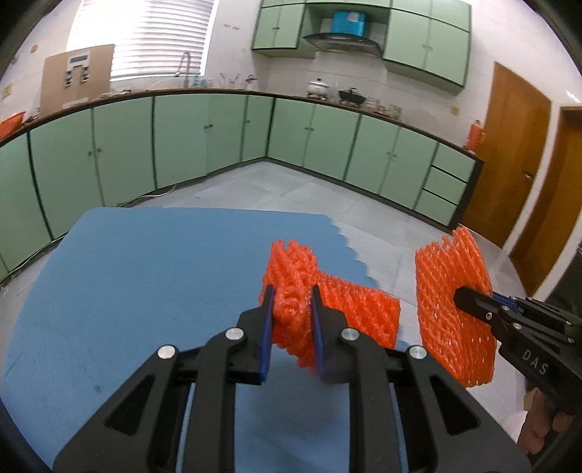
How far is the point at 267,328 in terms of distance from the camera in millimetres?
85

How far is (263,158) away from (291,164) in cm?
36.8

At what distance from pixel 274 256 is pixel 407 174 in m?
2.00

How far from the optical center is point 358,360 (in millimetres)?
63

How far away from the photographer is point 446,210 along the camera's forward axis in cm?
167.3

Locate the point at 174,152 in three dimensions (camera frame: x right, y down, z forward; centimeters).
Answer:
(-86.6, -63.0, 138.1)

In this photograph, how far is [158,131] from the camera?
1182 mm

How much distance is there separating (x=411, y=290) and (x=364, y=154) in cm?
132.4

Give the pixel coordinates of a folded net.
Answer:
(349, 308)

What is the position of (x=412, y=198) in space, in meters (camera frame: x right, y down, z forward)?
(1.086, -0.369, 1.814)

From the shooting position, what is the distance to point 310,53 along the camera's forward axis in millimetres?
1953

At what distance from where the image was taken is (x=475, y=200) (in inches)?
73.49

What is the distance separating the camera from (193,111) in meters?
1.33

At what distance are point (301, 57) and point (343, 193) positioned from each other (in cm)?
186.4

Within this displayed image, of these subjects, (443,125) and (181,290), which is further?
(443,125)

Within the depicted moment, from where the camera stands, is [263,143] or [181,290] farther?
[263,143]

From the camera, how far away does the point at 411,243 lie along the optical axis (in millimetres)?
1478

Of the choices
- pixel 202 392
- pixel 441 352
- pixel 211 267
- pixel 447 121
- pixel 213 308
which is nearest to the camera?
pixel 202 392
